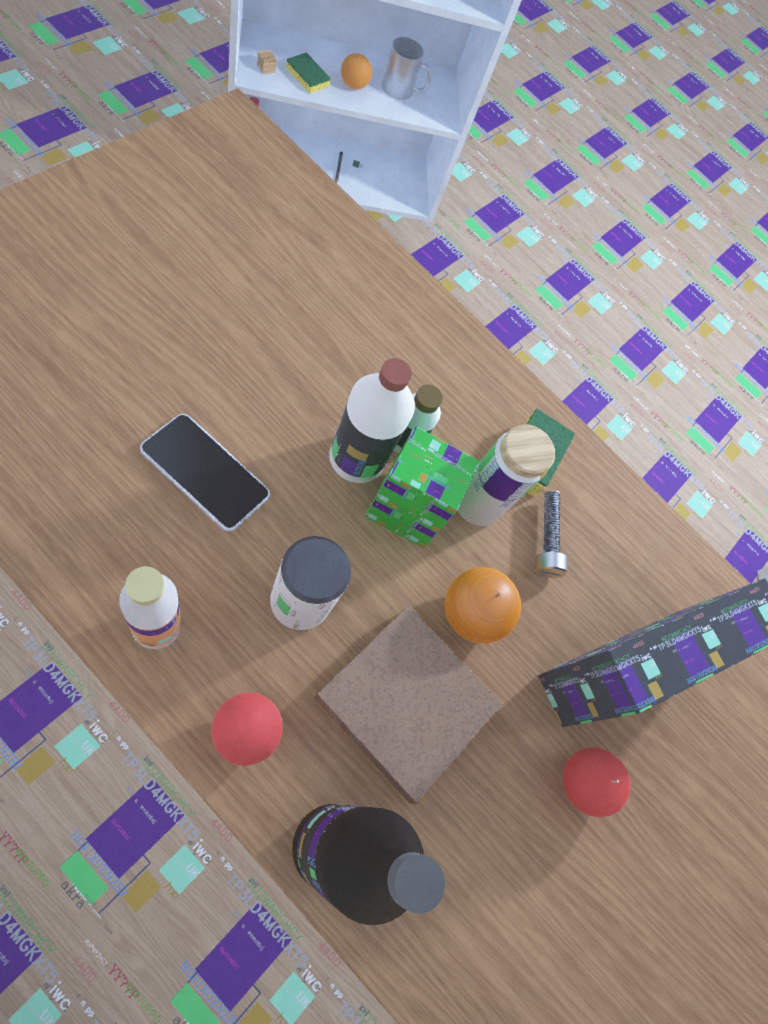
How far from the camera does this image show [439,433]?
0.868 meters

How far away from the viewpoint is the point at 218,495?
75.8cm

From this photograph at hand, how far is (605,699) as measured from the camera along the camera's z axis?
0.669 metres

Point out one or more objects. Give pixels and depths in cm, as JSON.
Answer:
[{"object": "can", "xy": [309, 582], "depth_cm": 62.7}]

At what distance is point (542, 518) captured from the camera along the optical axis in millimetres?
857

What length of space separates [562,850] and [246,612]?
414 millimetres

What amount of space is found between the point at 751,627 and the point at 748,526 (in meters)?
1.302

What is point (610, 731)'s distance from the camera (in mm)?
774

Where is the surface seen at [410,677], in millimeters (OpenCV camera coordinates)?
(28, 173, 714)

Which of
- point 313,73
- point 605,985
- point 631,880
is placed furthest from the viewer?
point 313,73

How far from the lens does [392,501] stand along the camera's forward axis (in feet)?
2.420

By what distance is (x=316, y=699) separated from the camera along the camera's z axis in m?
0.704

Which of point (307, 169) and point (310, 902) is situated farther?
point (307, 169)

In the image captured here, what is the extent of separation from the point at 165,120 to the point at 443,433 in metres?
0.592

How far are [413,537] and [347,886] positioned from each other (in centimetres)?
40.0

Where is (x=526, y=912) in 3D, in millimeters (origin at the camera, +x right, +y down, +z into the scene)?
(142, 400, 681)

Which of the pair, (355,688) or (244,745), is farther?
(355,688)

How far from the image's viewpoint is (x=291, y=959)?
1.220 m
